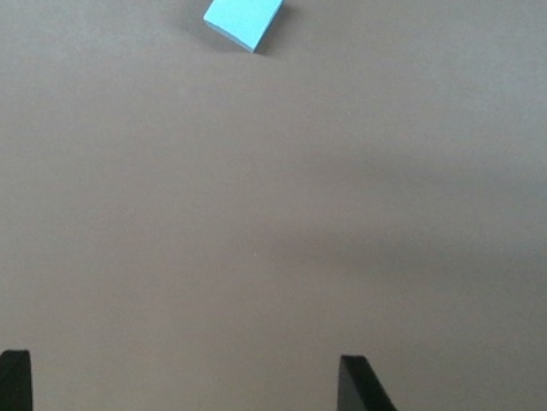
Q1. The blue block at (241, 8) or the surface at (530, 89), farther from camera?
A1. The surface at (530, 89)

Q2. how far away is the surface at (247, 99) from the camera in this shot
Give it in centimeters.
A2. 59.5 cm

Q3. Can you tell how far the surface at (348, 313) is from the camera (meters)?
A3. 0.659 m

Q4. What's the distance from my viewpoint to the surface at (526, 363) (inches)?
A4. 27.1 in

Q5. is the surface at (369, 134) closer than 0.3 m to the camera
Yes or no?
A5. No

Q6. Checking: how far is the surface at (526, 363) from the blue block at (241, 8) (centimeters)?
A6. 54.9 cm

